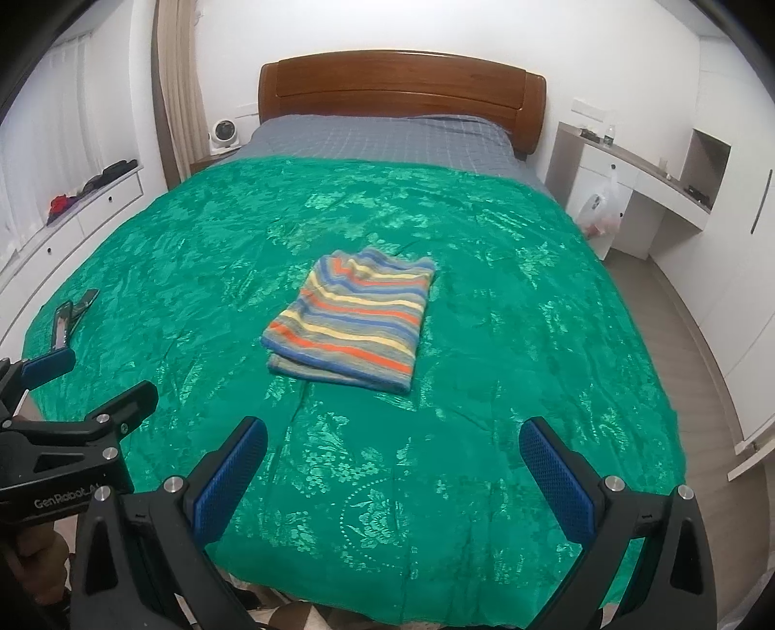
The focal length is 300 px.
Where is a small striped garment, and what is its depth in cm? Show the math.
Pixel: (356, 318)
Opposite edges: (288, 305), (420, 329)
Size in the image = sqrt((420 - 288)^2 + (329 - 305)^2) = 134 px
Physical size ≈ 18.2 cm
Depth = focal length * physical size / size in the image = 300 * 18.2 / 134 = 40.7 cm
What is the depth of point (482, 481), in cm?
28.0
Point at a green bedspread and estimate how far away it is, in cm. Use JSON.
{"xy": [484, 301], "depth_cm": 48.0}
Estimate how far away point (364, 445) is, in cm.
30.4
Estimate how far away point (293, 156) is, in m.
1.096
